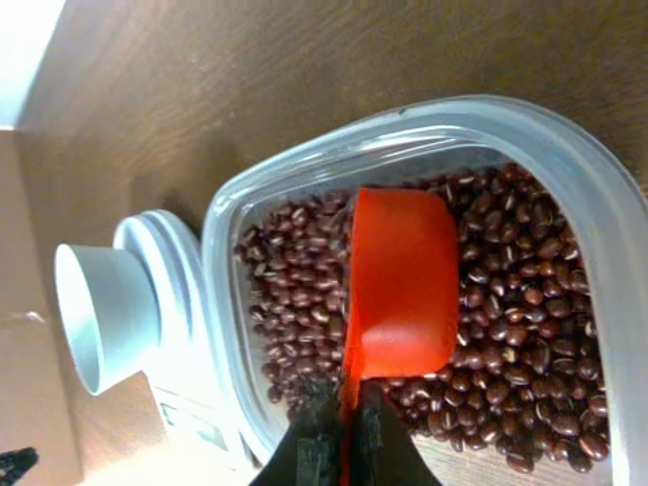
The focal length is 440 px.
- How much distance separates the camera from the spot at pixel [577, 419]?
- Roughly 118 mm
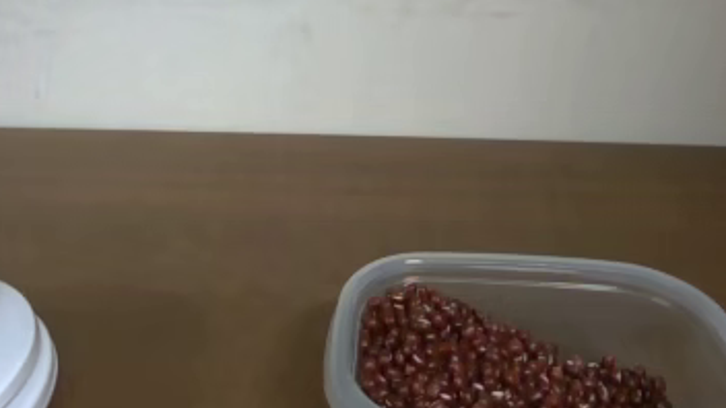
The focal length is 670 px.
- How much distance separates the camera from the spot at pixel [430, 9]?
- Roughly 577 mm
